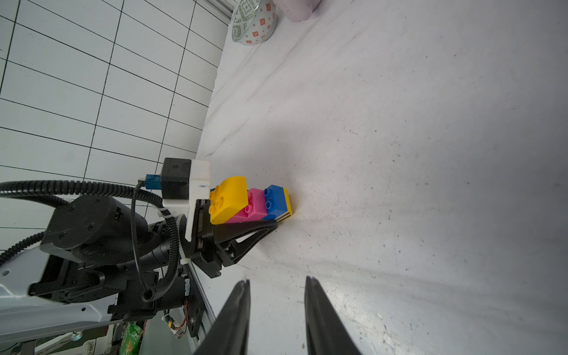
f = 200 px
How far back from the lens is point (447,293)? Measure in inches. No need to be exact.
about 5 inches
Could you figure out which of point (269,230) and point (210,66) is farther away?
point (210,66)
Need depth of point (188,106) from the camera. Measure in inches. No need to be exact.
about 27 inches
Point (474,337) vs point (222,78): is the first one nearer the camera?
yes
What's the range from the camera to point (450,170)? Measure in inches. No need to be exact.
about 6 inches
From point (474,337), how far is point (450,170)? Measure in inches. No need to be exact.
about 4 inches
